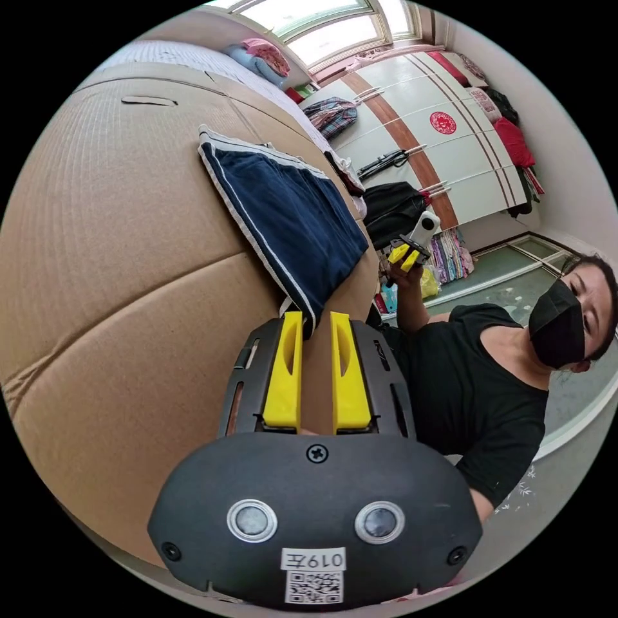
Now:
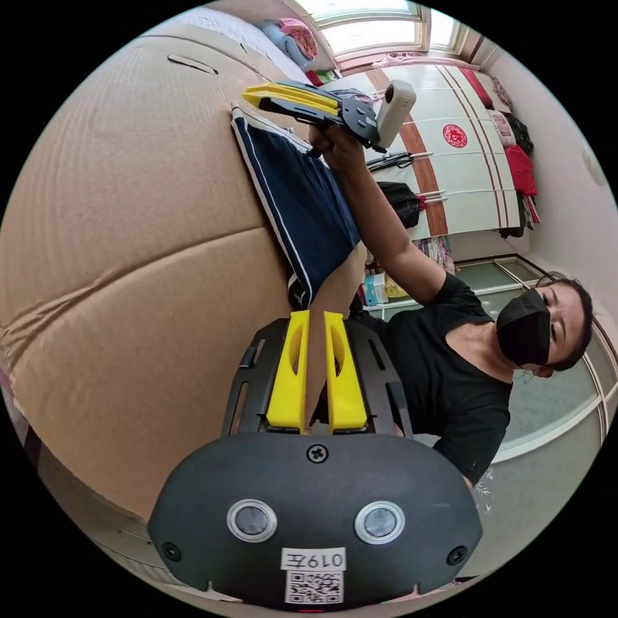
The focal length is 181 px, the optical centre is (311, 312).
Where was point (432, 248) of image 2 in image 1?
[446, 242]
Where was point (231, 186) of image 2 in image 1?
[206, 215]
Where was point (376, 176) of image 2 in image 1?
[376, 180]
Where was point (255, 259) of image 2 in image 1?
[239, 286]
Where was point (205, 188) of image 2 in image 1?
[176, 223]
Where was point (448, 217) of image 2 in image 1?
[455, 207]
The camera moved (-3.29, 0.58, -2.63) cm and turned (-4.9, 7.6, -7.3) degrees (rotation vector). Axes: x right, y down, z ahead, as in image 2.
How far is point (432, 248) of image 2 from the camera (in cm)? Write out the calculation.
In image 1: (446, 242)
Lens distortion: too large to triangulate
Estimated depth: about 220.6 cm
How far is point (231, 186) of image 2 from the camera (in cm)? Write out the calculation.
In image 1: (206, 215)
Lens distortion: too large to triangulate
Estimated depth: about 17.3 cm
